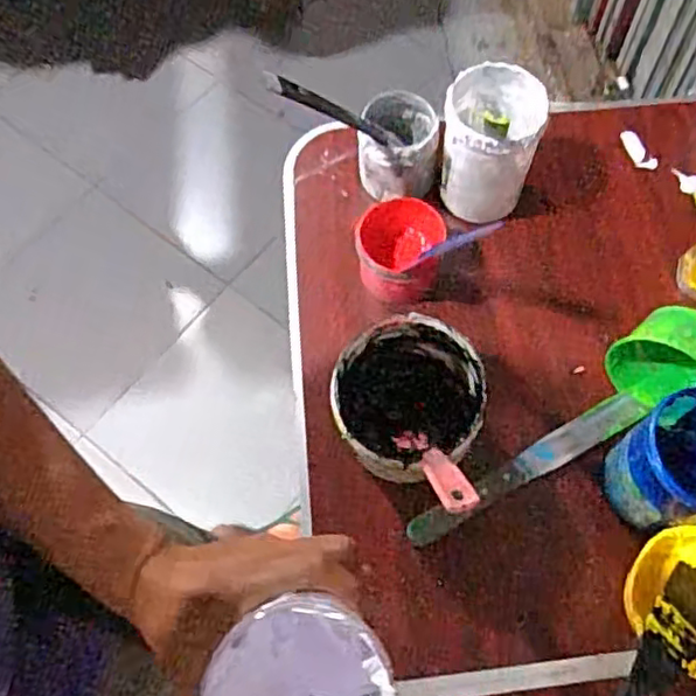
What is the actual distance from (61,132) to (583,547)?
155.2 cm

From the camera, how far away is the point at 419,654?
26.22 inches

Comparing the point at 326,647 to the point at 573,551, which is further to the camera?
the point at 573,551

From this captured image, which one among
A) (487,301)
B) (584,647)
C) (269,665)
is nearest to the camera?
(269,665)

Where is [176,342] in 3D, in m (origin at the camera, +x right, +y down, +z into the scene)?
(-0.371, -0.015, 1.627)

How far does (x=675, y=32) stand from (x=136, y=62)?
1226 mm

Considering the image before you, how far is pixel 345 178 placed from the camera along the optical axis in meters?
0.844

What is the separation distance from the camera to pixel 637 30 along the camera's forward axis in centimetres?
149.6

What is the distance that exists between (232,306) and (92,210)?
0.439 meters

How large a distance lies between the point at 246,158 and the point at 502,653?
49.42 inches

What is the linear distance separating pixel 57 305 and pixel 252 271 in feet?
1.619

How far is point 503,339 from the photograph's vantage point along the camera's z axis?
73.9cm

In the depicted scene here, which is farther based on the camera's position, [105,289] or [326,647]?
[105,289]

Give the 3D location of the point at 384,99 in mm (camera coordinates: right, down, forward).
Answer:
(40, -267, 760)

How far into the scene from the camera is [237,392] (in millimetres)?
1590

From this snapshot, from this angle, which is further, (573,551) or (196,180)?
(196,180)

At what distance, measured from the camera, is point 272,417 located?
1.553m

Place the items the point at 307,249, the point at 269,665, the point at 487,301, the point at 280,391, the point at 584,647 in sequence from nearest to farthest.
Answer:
the point at 269,665 → the point at 584,647 → the point at 487,301 → the point at 307,249 → the point at 280,391

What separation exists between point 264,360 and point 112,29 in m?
0.854

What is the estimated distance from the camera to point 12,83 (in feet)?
5.727

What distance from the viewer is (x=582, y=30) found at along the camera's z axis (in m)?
1.612

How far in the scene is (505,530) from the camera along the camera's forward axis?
0.688m

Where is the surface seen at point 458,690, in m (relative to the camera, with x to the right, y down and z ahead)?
(0.094, 0.287, 0.628)
